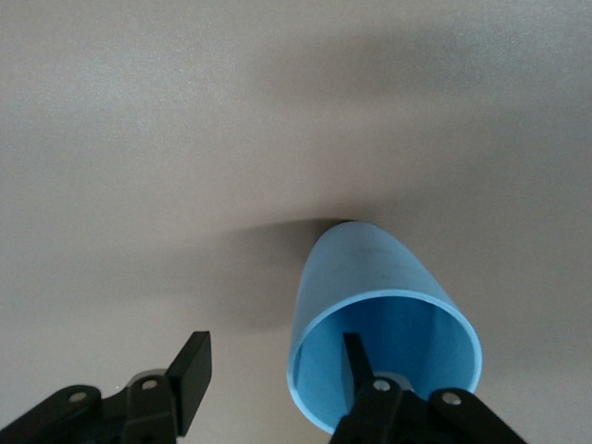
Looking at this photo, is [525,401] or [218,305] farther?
[525,401]

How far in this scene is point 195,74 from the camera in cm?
19.7

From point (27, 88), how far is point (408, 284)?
220 millimetres

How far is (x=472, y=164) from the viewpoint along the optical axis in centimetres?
21.5

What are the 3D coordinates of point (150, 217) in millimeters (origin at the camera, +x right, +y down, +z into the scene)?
(-89, -3, 226)

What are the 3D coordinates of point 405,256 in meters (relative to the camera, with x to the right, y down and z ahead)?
(0.050, 0.016, 0.167)

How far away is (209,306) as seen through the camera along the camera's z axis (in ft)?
0.81

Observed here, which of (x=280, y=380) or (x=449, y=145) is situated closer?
(x=449, y=145)

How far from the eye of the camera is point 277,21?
0.19 m

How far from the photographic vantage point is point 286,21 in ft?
0.62

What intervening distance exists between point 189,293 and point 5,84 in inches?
6.15

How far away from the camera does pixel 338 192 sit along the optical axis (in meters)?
0.22

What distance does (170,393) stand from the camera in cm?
11.2

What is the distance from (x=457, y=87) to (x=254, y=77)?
110mm

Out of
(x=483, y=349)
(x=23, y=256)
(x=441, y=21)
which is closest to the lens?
(x=441, y=21)

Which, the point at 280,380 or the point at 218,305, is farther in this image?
the point at 280,380

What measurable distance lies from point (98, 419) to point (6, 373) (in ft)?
0.76

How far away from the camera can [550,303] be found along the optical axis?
24.8cm

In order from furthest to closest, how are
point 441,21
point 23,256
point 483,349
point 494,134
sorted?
point 483,349
point 23,256
point 494,134
point 441,21

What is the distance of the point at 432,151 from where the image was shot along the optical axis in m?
0.21

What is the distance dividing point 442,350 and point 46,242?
0.24m

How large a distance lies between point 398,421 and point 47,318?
249 millimetres

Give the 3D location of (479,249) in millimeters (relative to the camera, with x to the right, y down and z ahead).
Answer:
(117, 17, 234)
